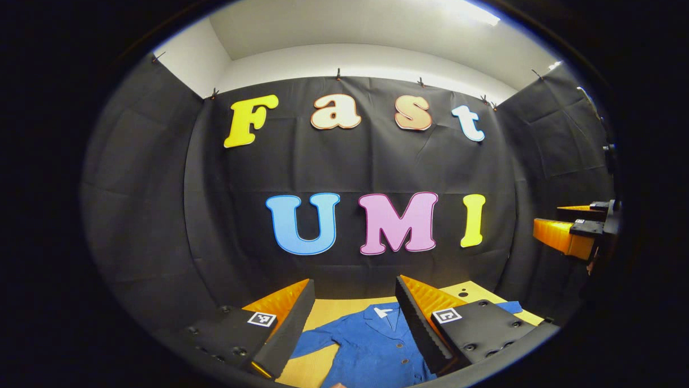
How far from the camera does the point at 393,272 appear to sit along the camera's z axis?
0.771 meters

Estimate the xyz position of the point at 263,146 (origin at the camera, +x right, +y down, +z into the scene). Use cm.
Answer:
(-39.5, -26.2, 79.4)

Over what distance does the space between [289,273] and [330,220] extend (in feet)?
1.239

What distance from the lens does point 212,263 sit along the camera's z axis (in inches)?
26.51

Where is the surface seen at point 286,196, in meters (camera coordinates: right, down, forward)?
(-0.261, 0.010, 0.787)

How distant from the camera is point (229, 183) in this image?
2.611ft

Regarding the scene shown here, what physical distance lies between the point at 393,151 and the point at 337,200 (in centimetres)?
35.3

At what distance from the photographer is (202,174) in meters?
0.751

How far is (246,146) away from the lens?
79.7cm

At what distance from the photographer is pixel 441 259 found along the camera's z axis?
753mm

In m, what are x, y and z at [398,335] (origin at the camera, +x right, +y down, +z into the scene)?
(0.182, 0.555, 0.424)

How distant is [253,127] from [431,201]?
968 mm

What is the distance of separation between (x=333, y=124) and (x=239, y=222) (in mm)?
711

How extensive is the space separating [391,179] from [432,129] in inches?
15.01

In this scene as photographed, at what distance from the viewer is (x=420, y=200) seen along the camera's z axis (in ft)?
2.508

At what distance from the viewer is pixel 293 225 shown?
0.780 m

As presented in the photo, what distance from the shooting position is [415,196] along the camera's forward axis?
767mm

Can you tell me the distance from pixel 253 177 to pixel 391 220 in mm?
684
